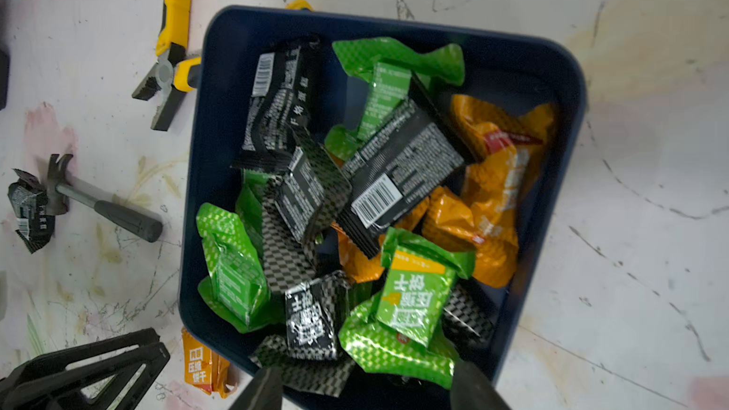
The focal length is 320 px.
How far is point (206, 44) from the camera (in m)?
0.17
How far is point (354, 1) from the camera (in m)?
0.20
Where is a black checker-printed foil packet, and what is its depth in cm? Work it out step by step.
Position in the image: (416, 152)
Opposite edges: (337, 221), (443, 118)
Apparent size = sqrt((443 - 337)**2 + (221 - 118)**2) = 148 px
Real size ~ 7.9 cm
Distance = focal length * real size / apparent size = 320 * 7.9 / 148 = 17.1 cm
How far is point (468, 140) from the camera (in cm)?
15.7
